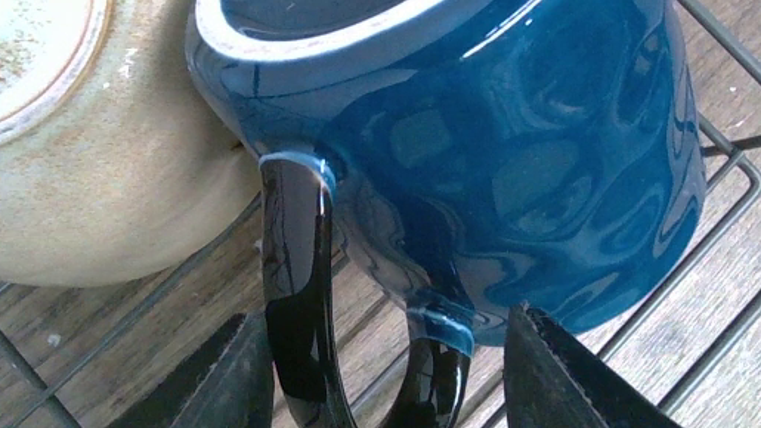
In this picture, the dark blue mug at (500, 71) is left of the gripper or right? Tell me briefly.
Pretty sure it's right.

